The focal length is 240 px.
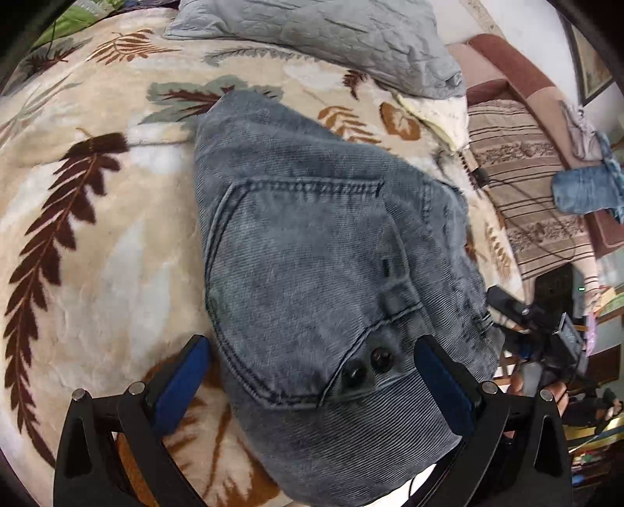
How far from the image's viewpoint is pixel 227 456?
0.094m

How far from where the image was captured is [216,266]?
98mm

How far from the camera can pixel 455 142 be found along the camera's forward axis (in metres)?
0.406

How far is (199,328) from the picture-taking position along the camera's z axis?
111mm

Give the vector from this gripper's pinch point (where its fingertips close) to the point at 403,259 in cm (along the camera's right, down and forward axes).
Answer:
(5.6, -4.0, 0.6)

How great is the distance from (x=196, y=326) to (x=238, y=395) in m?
0.042

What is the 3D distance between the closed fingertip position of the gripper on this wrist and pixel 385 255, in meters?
0.060

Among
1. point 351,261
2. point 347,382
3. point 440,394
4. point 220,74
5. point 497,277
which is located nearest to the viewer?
point 440,394

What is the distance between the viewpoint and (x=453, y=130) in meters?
0.404

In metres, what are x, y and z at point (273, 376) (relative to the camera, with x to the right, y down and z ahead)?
(-0.015, 0.045, 0.091)

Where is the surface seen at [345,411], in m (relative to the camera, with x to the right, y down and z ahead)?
(0.016, 0.064, 0.094)

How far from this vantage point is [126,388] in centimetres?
8.0

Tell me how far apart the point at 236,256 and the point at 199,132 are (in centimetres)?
8.5

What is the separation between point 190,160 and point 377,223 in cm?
13.3

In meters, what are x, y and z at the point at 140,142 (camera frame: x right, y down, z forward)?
(-0.123, -0.091, 0.122)

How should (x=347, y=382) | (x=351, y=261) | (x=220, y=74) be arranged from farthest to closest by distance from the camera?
(x=220, y=74) → (x=351, y=261) → (x=347, y=382)

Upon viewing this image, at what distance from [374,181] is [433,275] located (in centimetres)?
7.1

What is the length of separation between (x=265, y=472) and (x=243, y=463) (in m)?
0.015

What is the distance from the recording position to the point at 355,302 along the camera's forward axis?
0.116 metres

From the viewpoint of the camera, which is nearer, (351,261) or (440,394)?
(440,394)

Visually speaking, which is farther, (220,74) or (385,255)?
(220,74)

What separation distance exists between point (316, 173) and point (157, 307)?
10.9 centimetres

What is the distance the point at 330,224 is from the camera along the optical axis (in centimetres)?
12.1

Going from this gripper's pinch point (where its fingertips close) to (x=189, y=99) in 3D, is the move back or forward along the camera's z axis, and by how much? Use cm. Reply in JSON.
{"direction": "forward", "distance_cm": 3.0}

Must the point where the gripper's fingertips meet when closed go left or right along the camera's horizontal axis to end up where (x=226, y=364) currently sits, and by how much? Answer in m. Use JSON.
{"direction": "left", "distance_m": 0.038}

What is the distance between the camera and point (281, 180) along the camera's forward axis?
0.111 meters

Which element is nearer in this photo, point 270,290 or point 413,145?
point 270,290
